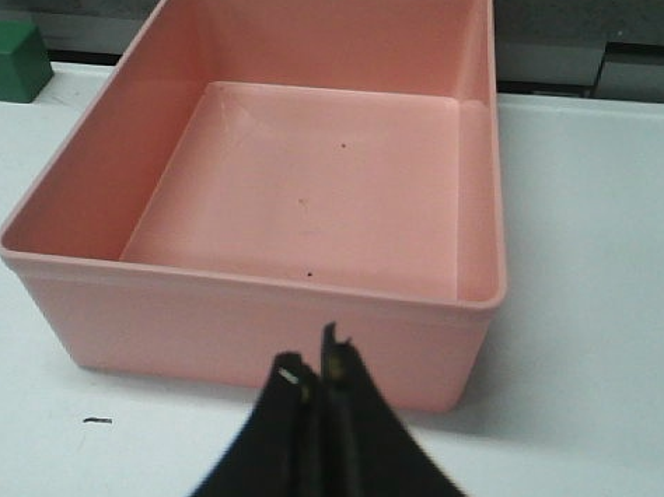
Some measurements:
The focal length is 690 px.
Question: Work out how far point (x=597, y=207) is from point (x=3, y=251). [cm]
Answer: approx. 38.0 cm

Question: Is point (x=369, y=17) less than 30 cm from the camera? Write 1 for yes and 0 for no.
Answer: 0

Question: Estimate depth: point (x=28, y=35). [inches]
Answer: approx. 22.2 in

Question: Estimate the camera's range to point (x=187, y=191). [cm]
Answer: approx. 49.4 cm

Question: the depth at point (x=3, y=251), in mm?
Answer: approx. 318 mm

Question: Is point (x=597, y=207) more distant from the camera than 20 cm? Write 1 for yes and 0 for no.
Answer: 1

